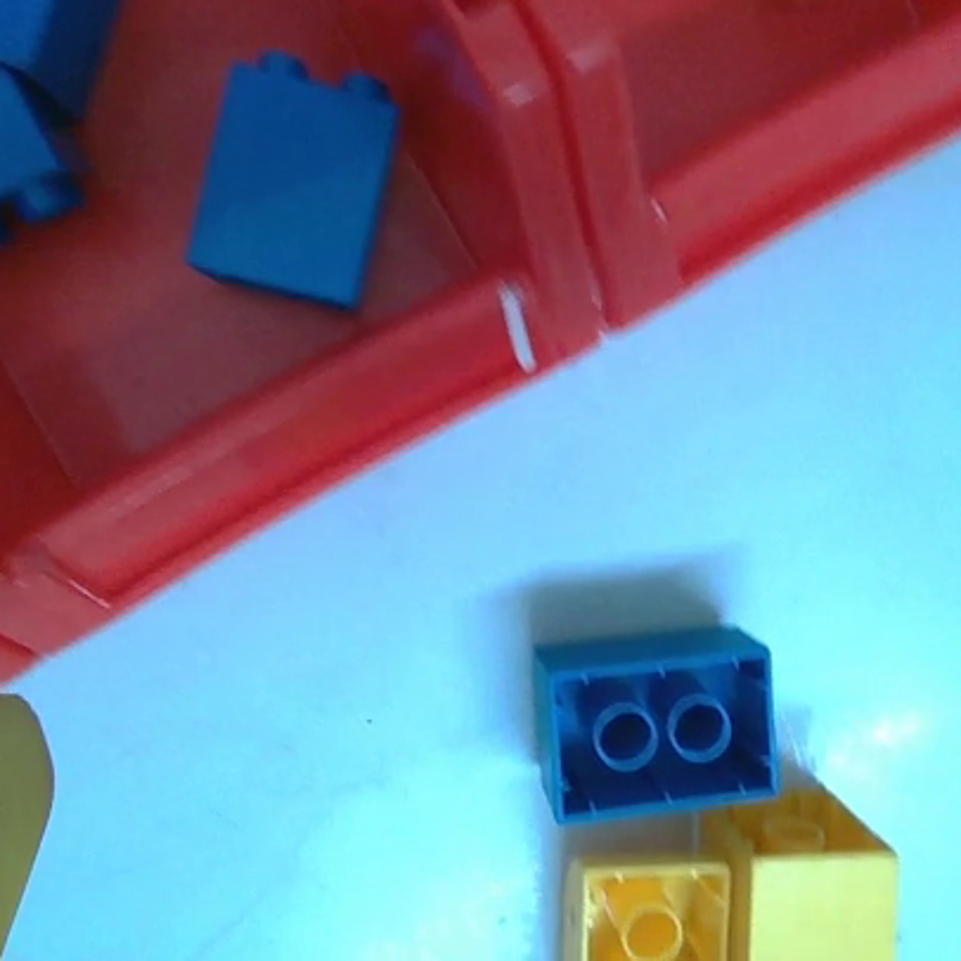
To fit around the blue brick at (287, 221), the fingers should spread 3.1 cm.
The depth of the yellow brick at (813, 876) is 18.6 cm.
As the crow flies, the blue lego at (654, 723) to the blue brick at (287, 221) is 12.5 cm.
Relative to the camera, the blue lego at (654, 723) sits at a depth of 19.4 cm.
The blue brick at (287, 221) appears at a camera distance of 16.9 cm.
